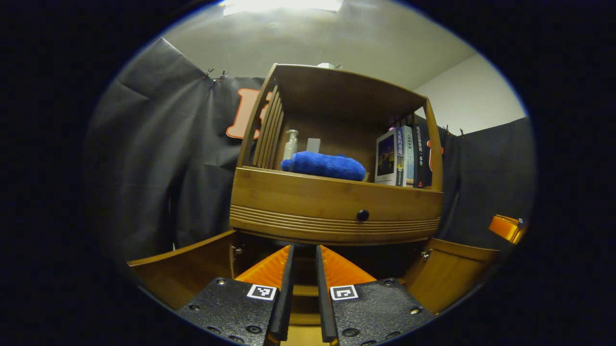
1. Which would the camera see as farther away: the rolled blue towel at (325,166) or the drawer knob at (363,215)?
the rolled blue towel
2. I'm trying to tell which is farther from the camera, the spot at (348,179) or the pump bottle at (290,144).
the pump bottle at (290,144)
3. camera to the spot at (385,213) distance pls
Round it. Write numbers in words.
twenty-eight centimetres
4. What depth does the camera see the spot at (291,153) at? Round it. Write numbers in words.
fifty-one centimetres
5. distance the drawer knob at (363,215) and the pump bottle at (290,144)
Round it. Write numbers in words.
thirty-seven centimetres
6. Is the camera more than 20 centimetres away from the spot at (396,240)?
yes
7. I'm wondering how far the rolled blue towel at (325,166) is from the spot at (385,213). Round it. Write numbers in words.
seventeen centimetres
